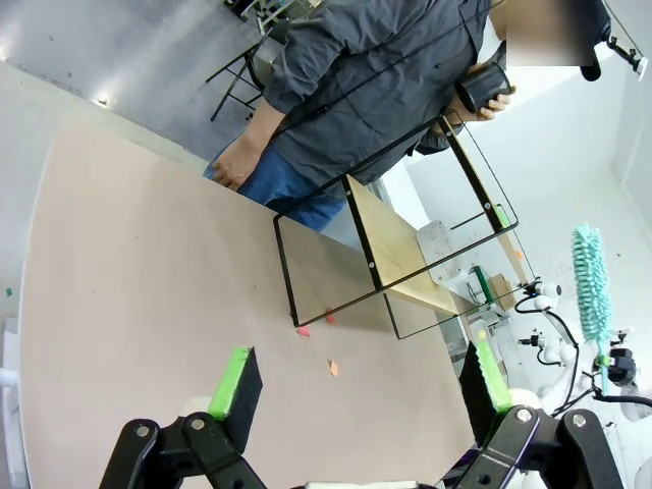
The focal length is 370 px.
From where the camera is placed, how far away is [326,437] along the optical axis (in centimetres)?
50.0

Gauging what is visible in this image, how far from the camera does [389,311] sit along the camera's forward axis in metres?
0.92

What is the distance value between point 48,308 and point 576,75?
2.65 meters

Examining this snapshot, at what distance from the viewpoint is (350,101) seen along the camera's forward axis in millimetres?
631

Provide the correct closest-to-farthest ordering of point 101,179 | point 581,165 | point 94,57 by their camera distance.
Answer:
1. point 101,179
2. point 94,57
3. point 581,165

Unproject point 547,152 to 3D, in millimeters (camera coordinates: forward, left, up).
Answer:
(2417, -1702, 752)

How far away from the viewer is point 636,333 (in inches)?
89.98

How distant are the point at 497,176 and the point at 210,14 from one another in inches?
105.48

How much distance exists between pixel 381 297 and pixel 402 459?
401 mm

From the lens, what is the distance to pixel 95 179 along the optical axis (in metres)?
0.37

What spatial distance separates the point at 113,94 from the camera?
1342 mm

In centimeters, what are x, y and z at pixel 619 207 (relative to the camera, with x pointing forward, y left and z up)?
(257.9, -266.7, 38.8)

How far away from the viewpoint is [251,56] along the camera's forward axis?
5.858 ft

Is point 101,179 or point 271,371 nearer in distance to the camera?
point 101,179

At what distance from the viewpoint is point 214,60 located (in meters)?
2.22

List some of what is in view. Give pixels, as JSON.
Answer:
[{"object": "shelf", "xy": [408, 250]}]

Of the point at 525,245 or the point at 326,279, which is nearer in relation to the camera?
the point at 326,279

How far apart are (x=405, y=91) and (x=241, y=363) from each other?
61.2cm
